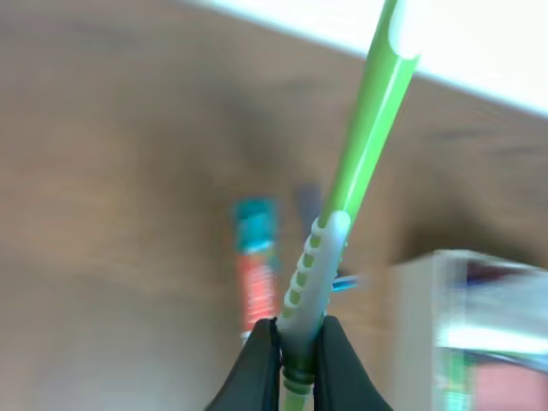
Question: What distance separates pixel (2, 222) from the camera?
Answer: Approx. 332 mm

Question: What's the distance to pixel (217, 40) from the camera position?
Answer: Approx. 449 mm

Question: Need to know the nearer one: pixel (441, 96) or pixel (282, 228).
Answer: Pixel (282, 228)

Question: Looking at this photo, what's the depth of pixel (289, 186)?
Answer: Approx. 404 mm

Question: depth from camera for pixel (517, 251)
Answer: Approx. 441 mm

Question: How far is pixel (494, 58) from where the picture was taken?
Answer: Approx. 456 mm

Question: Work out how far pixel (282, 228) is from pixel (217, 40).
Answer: Approx. 245 mm

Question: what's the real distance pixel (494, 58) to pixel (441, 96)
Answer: Approx. 76 mm

